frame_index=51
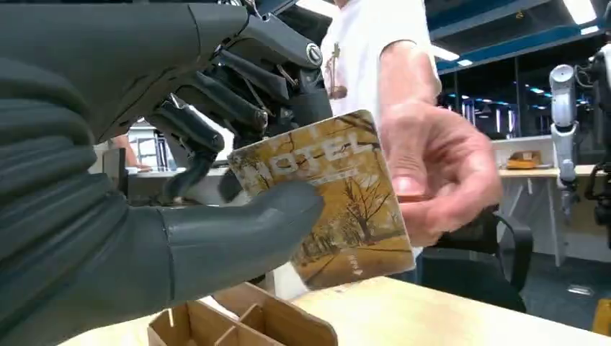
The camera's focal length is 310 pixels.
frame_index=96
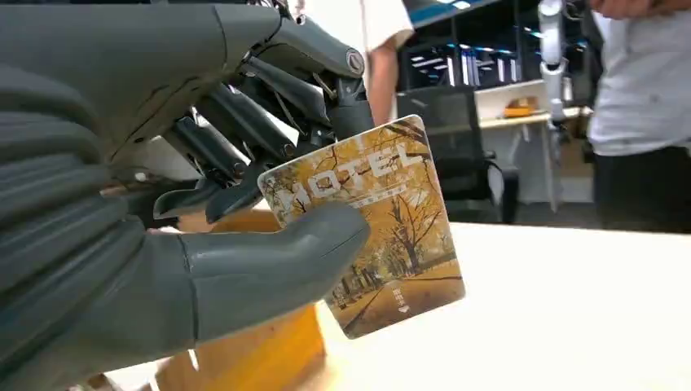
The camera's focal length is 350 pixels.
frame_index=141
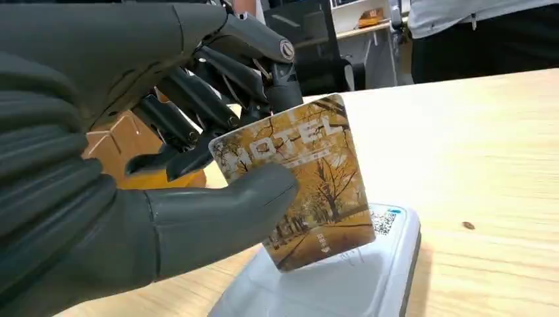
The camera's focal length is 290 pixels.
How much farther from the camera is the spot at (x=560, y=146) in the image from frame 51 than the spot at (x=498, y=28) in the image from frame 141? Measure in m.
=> 1.00 m
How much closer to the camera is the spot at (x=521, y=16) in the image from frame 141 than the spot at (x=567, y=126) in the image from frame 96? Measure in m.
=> 1.28 m
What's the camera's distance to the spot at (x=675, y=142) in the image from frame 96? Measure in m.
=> approx. 0.56 m
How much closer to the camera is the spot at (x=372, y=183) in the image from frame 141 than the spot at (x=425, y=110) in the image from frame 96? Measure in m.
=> 1.33 m
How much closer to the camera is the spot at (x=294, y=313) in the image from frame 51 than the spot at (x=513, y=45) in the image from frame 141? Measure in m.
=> 0.30 m
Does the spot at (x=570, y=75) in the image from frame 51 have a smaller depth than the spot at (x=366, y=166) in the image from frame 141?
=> no
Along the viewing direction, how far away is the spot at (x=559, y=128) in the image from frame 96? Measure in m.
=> approx. 1.76 m
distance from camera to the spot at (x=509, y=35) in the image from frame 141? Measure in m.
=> approx. 0.57 m
